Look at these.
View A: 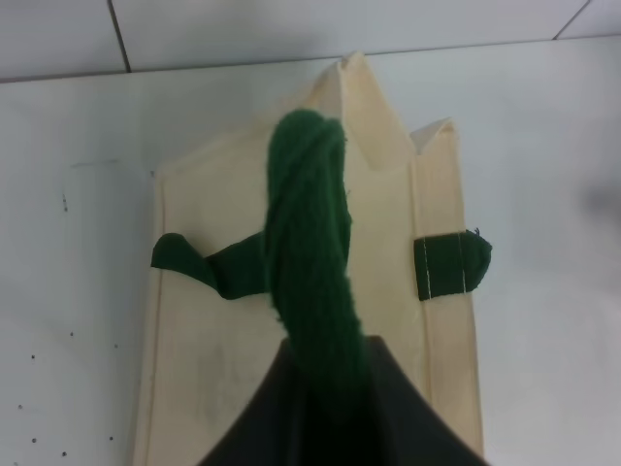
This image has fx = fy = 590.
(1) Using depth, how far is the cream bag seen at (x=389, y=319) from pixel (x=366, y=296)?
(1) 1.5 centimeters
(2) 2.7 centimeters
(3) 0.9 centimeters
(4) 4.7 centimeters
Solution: (2)
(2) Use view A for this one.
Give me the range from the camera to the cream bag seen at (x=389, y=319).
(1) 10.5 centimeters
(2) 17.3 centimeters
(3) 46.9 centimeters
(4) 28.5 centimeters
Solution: (3)
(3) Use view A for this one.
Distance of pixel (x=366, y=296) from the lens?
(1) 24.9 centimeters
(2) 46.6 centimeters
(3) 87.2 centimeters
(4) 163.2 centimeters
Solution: (2)
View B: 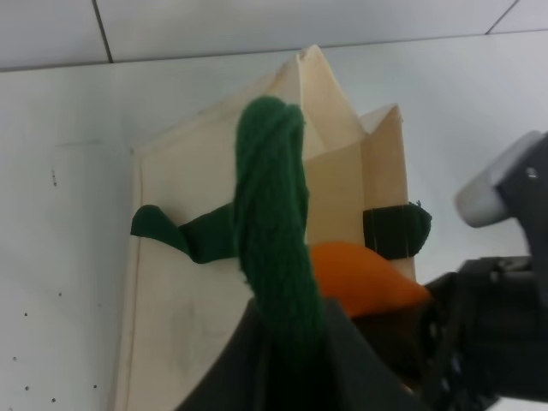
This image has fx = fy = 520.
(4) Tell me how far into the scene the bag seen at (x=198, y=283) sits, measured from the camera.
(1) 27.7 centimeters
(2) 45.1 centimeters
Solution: (2)
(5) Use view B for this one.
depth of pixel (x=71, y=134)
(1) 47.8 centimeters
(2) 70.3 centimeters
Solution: (1)
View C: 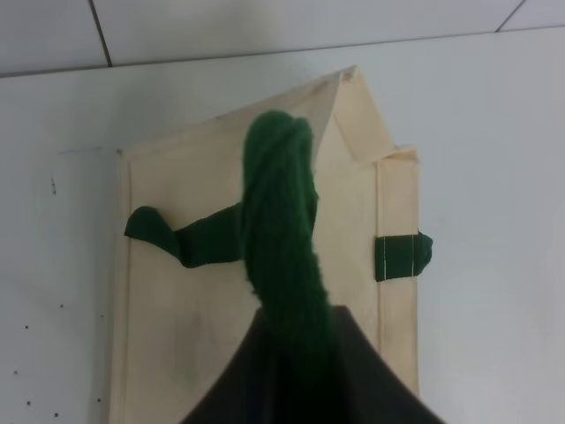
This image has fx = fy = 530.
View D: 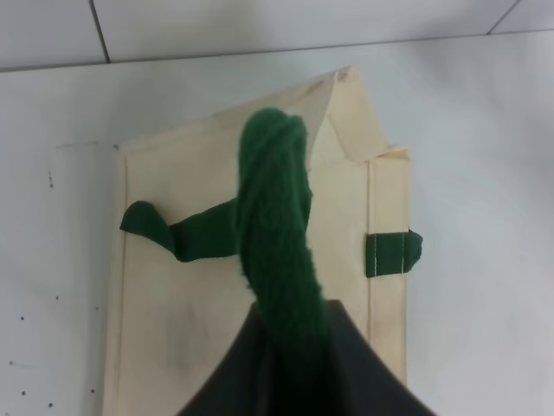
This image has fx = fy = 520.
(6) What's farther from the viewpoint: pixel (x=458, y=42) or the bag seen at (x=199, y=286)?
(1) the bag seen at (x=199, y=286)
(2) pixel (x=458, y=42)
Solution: (2)
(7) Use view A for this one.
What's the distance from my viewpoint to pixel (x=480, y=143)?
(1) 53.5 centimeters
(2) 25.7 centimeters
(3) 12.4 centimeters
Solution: (1)
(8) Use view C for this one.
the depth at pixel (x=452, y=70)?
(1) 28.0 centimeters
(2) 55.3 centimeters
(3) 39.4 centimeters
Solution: (2)
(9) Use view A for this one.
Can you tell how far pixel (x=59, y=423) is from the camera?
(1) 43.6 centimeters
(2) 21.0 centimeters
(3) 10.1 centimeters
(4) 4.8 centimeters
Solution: (1)
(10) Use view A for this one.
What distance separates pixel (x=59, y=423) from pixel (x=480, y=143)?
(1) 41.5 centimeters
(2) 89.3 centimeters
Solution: (1)
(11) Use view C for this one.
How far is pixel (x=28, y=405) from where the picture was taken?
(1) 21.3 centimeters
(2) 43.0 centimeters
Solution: (2)
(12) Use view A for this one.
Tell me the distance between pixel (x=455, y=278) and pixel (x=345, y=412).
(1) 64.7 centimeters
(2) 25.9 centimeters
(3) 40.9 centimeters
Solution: (3)
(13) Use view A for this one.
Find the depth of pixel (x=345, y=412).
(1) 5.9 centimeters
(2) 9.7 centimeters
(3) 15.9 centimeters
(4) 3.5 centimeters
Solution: (2)
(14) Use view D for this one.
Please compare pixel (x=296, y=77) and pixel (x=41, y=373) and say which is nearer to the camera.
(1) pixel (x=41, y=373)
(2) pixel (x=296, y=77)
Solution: (1)
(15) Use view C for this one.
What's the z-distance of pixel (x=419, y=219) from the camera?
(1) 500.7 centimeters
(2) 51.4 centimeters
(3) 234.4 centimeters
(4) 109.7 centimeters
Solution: (2)
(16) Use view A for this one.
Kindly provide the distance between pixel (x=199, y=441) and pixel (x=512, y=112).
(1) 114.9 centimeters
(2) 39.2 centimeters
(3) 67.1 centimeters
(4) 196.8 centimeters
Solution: (2)
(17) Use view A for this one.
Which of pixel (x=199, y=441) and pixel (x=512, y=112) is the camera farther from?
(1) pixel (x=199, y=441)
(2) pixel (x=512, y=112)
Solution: (2)
